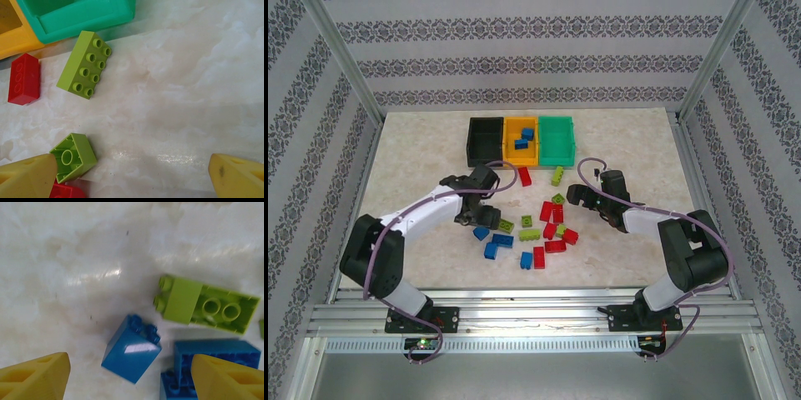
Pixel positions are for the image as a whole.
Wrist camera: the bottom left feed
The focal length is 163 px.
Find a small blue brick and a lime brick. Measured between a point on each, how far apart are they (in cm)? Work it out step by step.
Small blue brick: pixel (132, 348), depth ≈ 12.2 cm
Lime brick: pixel (206, 303), depth ≈ 12.7 cm
Difference in the image plane ≈ 6.8 cm
Depth difference = 12.7 - 12.2 = 0.5 cm
Distance = sqrt(difference in the image plane^2 + depth difference^2) = sqrt(6.8^2 + 0.5^2) = 6.8 cm
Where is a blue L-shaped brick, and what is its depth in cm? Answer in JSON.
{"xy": [185, 349], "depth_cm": 13.6}
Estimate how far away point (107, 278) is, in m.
0.139
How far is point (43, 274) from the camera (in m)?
0.140
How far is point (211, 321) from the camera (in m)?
0.127
